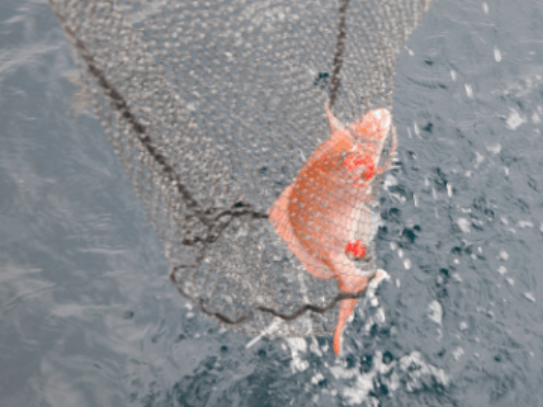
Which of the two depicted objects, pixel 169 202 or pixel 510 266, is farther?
pixel 510 266

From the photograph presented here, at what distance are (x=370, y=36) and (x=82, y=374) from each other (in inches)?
70.1

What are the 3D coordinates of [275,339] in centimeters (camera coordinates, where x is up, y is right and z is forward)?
(-57, 2, 304)

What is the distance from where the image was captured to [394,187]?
11.4 ft

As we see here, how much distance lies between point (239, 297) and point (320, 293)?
33cm

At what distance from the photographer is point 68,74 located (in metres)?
3.85

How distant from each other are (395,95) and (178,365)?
179 centimetres

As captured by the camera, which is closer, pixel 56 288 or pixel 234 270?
pixel 234 270

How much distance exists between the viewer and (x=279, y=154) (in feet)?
9.54

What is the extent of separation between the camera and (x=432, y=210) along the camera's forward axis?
11.1 feet

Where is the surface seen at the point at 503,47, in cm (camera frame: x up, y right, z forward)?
(88, 130, 394)

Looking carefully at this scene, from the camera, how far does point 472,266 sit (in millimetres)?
3226

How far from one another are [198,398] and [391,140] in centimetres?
153

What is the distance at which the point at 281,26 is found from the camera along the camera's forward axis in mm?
3040

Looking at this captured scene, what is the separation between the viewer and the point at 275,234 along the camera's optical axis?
2.82 meters

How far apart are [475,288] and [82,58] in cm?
192

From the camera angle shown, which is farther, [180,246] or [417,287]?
[417,287]

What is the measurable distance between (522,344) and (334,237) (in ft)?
3.35

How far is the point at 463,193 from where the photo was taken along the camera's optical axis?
135 inches

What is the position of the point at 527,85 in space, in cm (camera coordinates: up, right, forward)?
(64, 139, 380)

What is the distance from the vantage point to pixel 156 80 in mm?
2497
